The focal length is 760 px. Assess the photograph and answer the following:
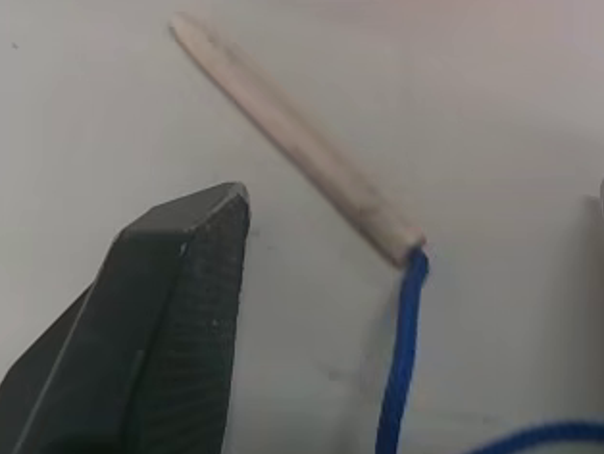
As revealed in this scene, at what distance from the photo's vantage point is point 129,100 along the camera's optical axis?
4.60 inches

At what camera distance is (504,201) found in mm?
109

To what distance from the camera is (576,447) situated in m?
0.093

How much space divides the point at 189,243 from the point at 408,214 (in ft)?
0.140

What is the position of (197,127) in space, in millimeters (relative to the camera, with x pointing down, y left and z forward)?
(-15, 16, 115)

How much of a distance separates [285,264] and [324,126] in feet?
0.075

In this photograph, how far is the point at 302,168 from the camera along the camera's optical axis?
0.365ft

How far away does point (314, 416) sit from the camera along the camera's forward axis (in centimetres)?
9.6

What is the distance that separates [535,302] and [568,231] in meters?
0.012

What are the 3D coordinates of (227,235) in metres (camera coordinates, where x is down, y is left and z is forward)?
(0.001, 0.008, 0.084)

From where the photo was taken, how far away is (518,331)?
100 mm

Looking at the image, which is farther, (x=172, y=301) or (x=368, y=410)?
(x=368, y=410)

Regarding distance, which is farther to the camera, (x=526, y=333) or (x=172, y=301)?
(x=526, y=333)

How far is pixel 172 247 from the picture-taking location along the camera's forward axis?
0.241ft

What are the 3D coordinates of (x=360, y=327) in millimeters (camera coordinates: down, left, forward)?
(13, -8, 101)

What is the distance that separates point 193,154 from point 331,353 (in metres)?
0.036

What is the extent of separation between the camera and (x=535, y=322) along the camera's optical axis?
0.101 m

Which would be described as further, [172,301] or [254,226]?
[254,226]

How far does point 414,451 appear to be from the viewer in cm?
9.4

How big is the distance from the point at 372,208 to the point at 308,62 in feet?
0.093
